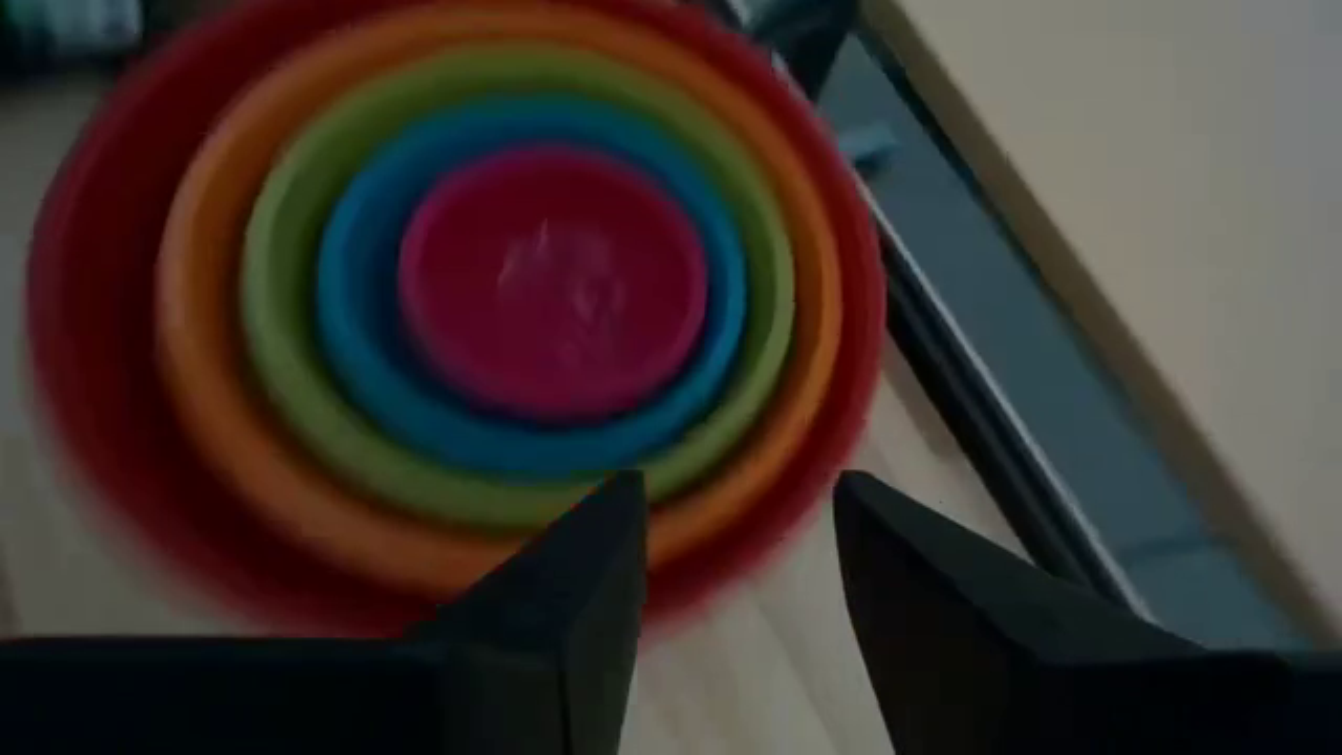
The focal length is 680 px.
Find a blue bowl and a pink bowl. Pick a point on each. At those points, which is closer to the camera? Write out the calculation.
Blue bowl: at (359, 273), depth: about 24.2 cm
Pink bowl: at (550, 284), depth: about 26.7 cm
Compare the depths: 24.2 < 26.7
Closer: blue bowl
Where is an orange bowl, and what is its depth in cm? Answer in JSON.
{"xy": [200, 294], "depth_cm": 21.0}
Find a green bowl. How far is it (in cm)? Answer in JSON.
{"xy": [277, 273], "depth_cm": 22.5}
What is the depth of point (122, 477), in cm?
17.9
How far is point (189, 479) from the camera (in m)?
0.190
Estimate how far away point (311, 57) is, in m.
0.249
